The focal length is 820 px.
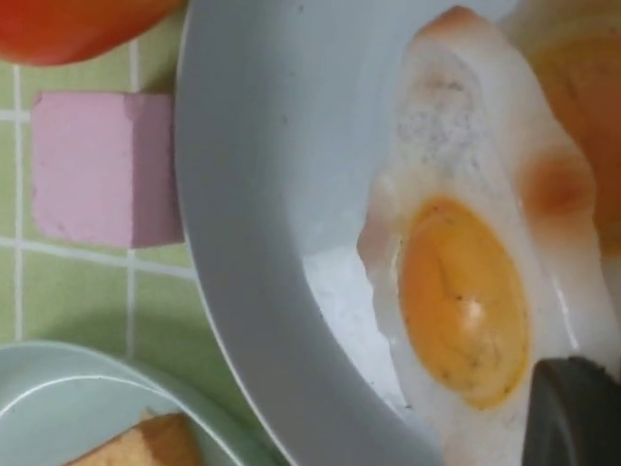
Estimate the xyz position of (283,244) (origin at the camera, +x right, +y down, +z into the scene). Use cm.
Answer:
(-0.7, 0.3, 20.1)

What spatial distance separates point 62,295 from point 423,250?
153 millimetres

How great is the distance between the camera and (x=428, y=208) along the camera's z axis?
13.5cm

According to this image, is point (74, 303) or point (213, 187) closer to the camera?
point (213, 187)

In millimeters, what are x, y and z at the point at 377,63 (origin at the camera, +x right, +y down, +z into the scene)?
(15, -38, 184)

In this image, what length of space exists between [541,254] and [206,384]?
133mm

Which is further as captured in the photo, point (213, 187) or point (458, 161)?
point (213, 187)

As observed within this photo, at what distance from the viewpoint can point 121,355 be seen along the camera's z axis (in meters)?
0.22

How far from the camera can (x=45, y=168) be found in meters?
0.20

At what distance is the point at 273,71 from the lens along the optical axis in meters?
0.20

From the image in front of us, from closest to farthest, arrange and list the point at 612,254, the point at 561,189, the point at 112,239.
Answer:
1. the point at 561,189
2. the point at 612,254
3. the point at 112,239

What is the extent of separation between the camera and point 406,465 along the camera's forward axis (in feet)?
0.60

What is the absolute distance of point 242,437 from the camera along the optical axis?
20.5 cm

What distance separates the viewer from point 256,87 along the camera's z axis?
19.7 centimetres

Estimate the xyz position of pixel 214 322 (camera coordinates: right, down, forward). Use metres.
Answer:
(-0.022, 0.021, 0.191)

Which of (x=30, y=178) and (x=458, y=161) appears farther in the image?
(x=30, y=178)

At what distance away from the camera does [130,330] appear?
0.777 feet

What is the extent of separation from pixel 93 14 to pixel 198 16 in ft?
0.09

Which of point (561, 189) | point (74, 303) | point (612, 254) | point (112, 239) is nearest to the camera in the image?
point (561, 189)

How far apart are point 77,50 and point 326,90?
0.06 m

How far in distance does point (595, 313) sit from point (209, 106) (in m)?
0.11

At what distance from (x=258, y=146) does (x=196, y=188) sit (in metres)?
0.02

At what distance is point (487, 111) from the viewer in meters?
0.12
